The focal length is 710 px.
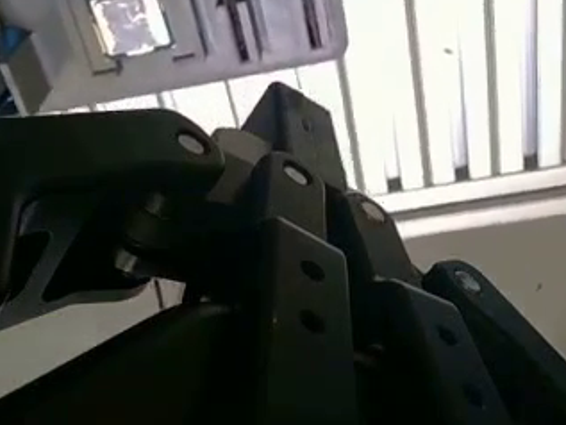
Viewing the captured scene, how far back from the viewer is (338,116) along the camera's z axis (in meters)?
0.394

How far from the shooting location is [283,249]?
0.306ft

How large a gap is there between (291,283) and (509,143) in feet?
1.130

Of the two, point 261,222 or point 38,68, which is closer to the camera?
point 261,222

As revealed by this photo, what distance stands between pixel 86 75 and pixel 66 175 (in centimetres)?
29.4

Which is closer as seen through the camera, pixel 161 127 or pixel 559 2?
pixel 161 127

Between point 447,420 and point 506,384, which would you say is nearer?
point 447,420

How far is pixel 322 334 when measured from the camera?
83 millimetres

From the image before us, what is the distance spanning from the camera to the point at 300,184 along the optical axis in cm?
11.8

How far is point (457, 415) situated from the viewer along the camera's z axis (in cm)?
7.9

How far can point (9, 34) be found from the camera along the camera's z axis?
345 millimetres

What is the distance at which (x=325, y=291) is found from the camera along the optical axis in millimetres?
91

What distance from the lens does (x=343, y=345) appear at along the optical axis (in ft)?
0.275

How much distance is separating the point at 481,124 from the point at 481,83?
2.6cm

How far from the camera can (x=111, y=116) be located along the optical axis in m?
0.106

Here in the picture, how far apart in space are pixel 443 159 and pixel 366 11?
10.4 centimetres

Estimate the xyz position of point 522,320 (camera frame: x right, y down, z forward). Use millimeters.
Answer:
(37, 17, 113)

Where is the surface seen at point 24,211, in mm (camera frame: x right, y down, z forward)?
(-32, 0, 86)

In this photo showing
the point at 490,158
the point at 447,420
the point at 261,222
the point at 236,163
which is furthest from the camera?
the point at 490,158

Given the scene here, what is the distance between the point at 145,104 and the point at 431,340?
32.2 centimetres

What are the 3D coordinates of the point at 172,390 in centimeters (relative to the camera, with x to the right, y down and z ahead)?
(-1.2, 1.8, 7.5)

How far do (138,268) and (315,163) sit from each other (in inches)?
1.69

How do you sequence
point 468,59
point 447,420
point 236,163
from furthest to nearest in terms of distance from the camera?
point 468,59 > point 236,163 > point 447,420
